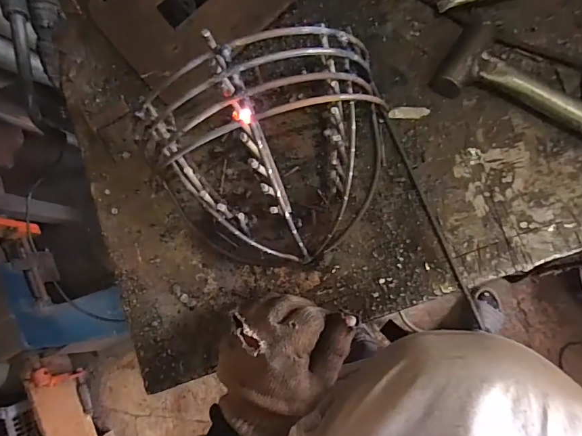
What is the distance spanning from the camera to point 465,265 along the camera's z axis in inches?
15.27

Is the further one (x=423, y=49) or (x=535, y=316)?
(x=535, y=316)

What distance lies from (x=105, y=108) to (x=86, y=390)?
1.132 meters

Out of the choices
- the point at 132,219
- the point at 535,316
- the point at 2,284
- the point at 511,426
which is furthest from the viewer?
the point at 535,316

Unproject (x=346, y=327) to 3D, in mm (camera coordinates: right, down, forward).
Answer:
(45, 90, 319)

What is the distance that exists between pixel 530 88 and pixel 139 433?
144.9 centimetres

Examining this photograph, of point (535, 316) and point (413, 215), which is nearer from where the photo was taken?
point (413, 215)

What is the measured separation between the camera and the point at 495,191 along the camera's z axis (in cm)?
39.7

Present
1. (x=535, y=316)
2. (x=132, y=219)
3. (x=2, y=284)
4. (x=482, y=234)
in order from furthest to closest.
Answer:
(x=535, y=316)
(x=2, y=284)
(x=132, y=219)
(x=482, y=234)

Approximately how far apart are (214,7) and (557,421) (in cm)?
48.0

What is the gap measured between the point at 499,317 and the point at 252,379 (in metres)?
1.063

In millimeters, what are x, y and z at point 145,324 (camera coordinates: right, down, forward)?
(-153, 113, 412)

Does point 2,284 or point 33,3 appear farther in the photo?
point 2,284

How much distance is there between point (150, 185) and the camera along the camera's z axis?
1.431 ft

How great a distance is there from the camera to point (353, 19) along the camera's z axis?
1.441ft

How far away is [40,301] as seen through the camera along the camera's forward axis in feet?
3.405

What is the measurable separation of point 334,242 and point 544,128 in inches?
9.31

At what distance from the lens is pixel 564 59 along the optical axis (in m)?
0.405

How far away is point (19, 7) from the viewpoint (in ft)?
1.241

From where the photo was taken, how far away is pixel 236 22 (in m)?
0.439

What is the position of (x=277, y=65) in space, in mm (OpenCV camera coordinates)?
(-15, -166, 443)

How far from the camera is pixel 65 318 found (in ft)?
3.561

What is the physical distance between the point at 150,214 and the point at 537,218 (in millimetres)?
394
